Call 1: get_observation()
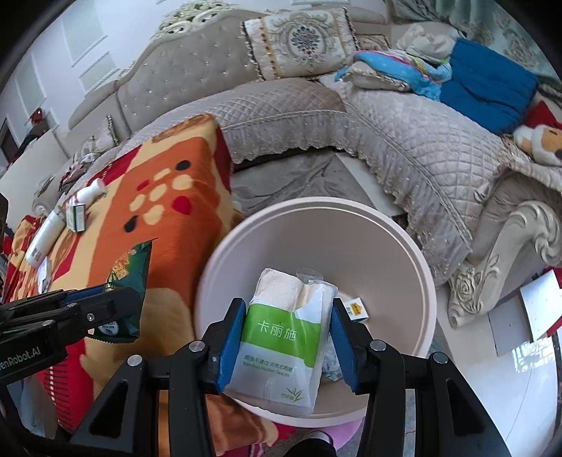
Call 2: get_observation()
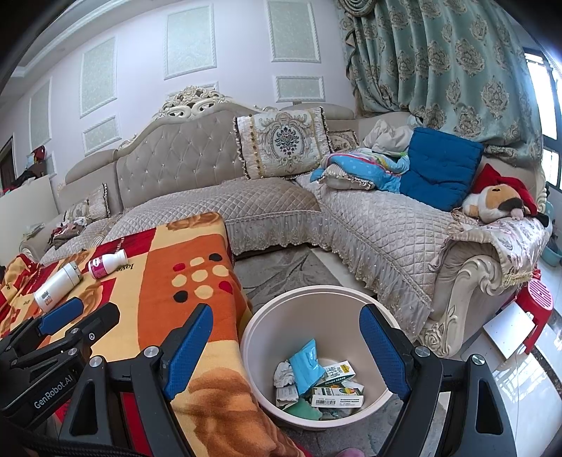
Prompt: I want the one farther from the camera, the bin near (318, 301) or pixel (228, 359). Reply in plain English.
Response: Of the bin near (318, 301) and pixel (228, 359), the one with the larger depth is the bin near (318, 301).

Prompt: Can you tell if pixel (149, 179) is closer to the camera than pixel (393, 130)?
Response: No.

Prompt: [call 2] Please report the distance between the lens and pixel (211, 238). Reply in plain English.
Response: Looking through the camera, pixel (211, 238) is about 49.9 centimeters away.

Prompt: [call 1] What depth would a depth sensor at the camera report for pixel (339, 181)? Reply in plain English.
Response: The distance between the camera and pixel (339, 181) comes out to 92.8 centimeters.

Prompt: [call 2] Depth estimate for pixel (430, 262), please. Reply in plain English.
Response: The distance between the camera and pixel (430, 262) comes out to 52.9 centimeters.

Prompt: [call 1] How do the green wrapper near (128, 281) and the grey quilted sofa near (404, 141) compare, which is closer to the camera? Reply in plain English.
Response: Looking at the green wrapper near (128, 281) and the grey quilted sofa near (404, 141), what sits nearer the lens is the green wrapper.

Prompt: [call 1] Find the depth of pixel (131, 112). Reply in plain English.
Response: The photo places pixel (131, 112) at a depth of 112.2 centimeters.

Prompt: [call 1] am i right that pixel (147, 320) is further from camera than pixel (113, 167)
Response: No.

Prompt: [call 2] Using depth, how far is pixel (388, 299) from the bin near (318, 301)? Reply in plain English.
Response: Pixel (388, 299) and the bin near (318, 301) are 42.4 centimeters apart.

